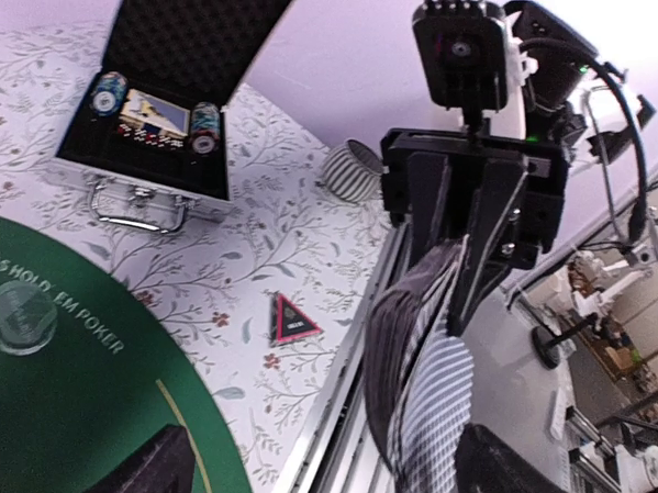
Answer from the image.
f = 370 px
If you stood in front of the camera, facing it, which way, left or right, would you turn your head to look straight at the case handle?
right
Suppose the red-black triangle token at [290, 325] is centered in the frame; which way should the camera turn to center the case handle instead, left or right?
left
